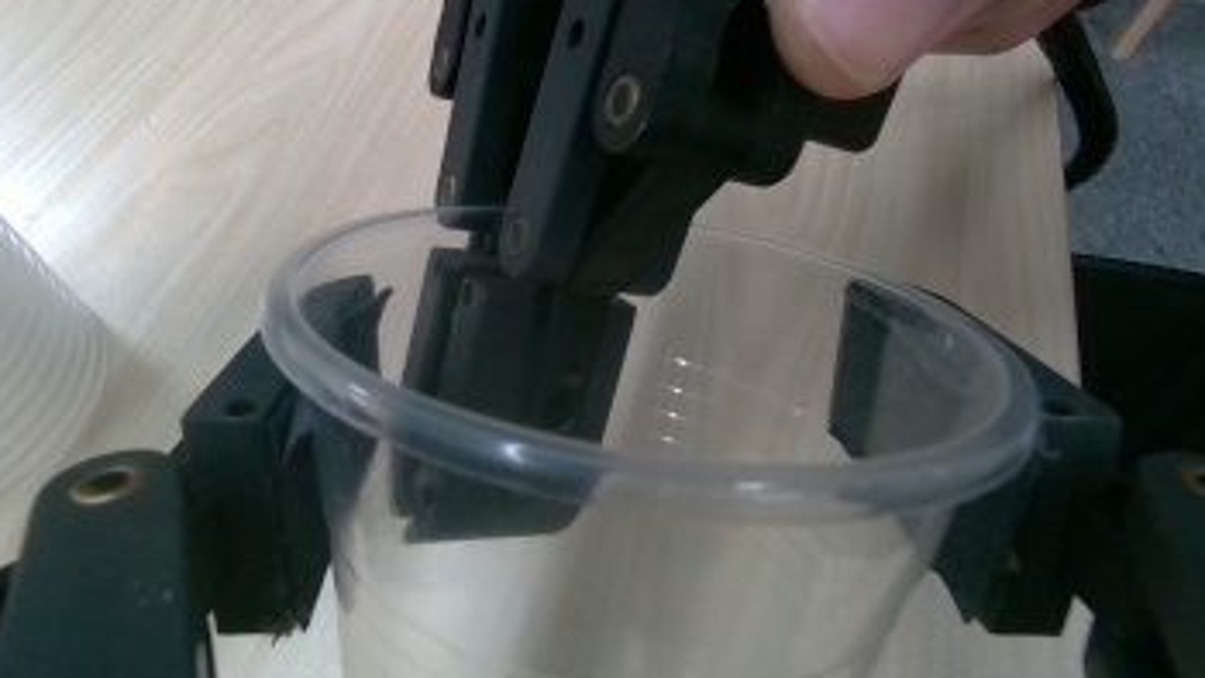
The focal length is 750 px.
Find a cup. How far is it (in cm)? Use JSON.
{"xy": [714, 562], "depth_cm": 5.8}
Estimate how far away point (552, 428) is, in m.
0.098
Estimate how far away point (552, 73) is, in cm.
8.7
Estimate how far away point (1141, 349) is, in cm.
27.5
